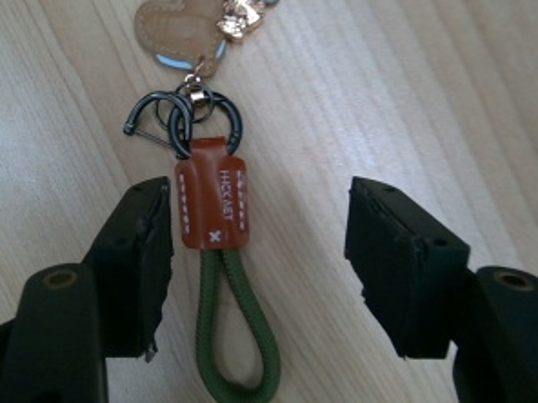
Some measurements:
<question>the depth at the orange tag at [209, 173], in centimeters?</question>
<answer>~13.9 centimeters</answer>
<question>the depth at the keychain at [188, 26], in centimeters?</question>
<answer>~14.5 centimeters</answer>
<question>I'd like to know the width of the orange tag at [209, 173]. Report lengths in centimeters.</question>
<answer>~2.4 centimeters</answer>
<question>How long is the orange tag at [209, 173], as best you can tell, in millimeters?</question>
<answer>~39 millimeters</answer>
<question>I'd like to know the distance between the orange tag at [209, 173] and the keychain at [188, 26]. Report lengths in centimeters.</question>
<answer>~5.6 centimeters</answer>
